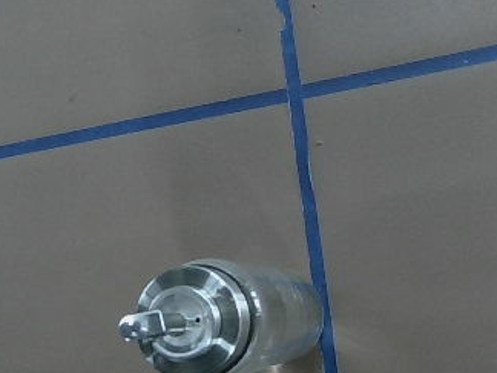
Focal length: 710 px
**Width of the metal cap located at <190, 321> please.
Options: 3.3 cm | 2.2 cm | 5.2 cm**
5.2 cm

